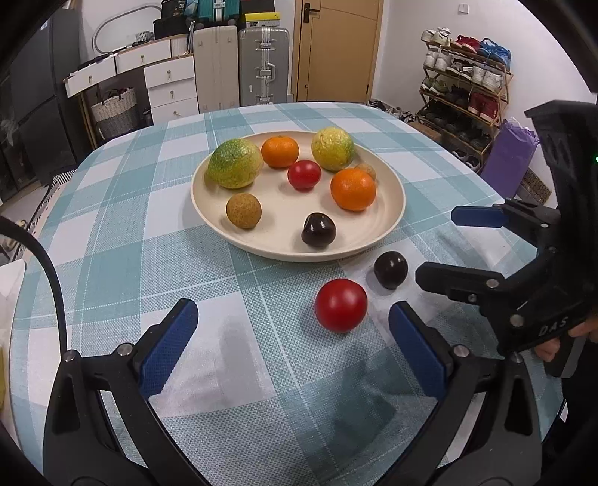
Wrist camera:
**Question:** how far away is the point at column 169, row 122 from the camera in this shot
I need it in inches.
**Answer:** roughly 16.8 in

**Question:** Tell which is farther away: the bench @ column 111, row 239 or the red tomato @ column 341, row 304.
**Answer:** the bench

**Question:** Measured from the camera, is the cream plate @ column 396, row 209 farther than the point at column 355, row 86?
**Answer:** no

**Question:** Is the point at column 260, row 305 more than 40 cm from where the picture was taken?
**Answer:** no

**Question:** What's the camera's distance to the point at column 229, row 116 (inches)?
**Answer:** roughly 17.2 in

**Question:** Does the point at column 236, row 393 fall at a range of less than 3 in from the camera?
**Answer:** no

